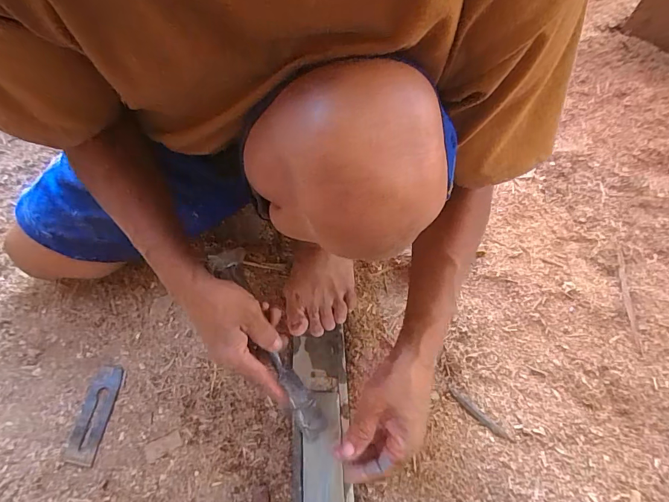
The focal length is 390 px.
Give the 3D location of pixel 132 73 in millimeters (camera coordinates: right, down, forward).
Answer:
(-146, -128, 282)

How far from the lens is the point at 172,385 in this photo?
590 mm

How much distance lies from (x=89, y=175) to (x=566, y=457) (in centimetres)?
68.0

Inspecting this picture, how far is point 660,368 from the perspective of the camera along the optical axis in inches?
22.52

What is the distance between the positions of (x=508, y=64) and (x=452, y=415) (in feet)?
1.544

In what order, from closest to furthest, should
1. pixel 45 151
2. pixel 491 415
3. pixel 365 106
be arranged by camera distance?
pixel 365 106
pixel 491 415
pixel 45 151

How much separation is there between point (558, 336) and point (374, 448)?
36.5 cm

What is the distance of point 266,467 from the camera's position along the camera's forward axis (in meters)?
0.531

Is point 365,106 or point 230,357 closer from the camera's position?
point 365,106

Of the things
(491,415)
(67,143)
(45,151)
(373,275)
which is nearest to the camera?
(67,143)

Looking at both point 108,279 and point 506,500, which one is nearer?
point 506,500

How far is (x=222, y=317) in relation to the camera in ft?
1.329

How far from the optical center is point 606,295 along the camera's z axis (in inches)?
24.50

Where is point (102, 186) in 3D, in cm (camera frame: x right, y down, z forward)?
(-24.0, -6.7, 40.4)

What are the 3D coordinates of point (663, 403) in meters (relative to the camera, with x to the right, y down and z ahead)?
(0.466, 0.216, 0.551)

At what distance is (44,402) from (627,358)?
88.3 cm

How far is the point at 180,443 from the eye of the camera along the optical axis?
553 millimetres

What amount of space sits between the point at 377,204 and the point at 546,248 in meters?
0.545

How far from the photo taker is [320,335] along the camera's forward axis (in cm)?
57.9

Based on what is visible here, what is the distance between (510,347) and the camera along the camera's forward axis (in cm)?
60.2

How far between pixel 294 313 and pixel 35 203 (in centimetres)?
40.7

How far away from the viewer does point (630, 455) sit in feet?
1.718

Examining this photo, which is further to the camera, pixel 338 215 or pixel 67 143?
pixel 67 143
